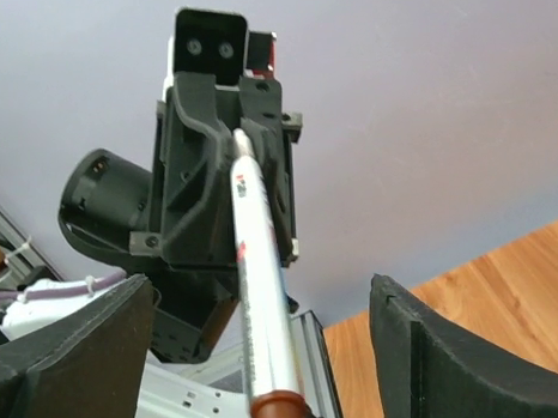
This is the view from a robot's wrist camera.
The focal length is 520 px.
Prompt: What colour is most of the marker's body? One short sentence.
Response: The marker's body is mostly white.

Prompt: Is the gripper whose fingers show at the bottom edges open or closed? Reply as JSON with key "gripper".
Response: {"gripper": "open"}

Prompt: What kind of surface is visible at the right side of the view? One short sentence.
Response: It's a light brown wood-grain surface next to a plain pale wall.

